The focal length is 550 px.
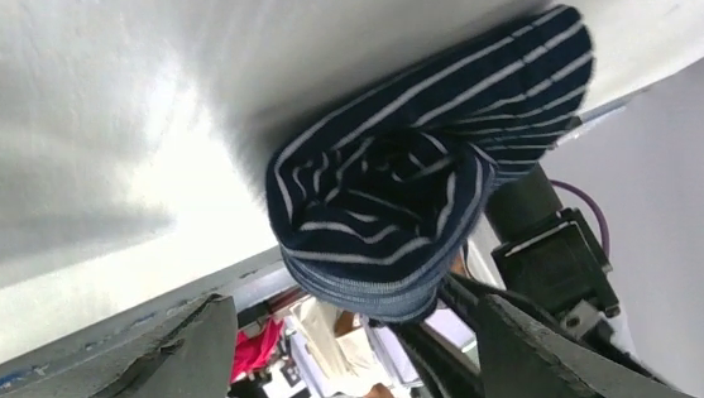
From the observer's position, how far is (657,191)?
68.0cm

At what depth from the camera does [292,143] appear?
121mm

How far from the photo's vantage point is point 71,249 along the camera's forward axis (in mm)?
122

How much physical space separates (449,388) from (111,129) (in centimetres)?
14.1

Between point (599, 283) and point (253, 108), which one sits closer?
point (253, 108)

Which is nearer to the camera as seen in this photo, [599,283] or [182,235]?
[182,235]

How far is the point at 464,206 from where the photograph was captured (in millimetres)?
123

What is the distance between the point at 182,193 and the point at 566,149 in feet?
2.364

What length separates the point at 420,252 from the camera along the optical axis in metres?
0.121

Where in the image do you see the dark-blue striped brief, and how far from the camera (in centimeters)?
[424, 212], 12.4 centimeters

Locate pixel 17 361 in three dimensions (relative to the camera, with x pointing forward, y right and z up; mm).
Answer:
(226, -140, -68)

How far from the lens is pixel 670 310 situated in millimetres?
705

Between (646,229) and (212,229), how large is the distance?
678 mm

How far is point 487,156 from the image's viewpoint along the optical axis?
13.6cm

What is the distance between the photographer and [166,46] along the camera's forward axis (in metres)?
0.067

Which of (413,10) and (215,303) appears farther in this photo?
(215,303)

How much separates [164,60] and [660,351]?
32.83 inches

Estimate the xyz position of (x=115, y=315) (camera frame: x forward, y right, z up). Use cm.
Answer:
(23.7, -10.3, -5.1)
